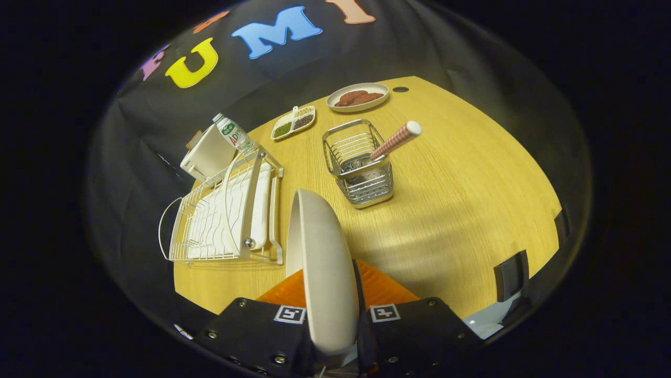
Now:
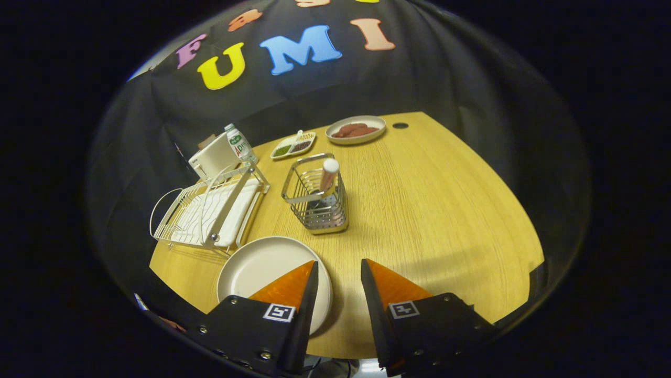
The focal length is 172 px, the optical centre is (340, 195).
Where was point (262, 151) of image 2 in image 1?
[258, 135]
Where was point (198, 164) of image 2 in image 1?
[192, 166]
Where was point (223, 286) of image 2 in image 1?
hidden
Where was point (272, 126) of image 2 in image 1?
[260, 110]
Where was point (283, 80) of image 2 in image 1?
[264, 62]
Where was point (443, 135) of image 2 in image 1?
[445, 95]
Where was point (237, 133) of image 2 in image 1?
[228, 122]
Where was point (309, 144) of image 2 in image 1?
[311, 118]
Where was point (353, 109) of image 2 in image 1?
[344, 81]
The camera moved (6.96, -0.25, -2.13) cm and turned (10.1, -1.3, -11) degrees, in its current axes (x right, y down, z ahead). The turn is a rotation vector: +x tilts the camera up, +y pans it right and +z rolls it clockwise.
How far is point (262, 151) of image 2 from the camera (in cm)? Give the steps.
In image 1: (258, 135)
Lens distortion: too large to triangulate
Estimated depth ≈ 65.6 cm
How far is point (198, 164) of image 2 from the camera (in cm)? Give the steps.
In image 1: (192, 166)
Lens distortion: too large to triangulate
Estimated depth ≈ 44.6 cm
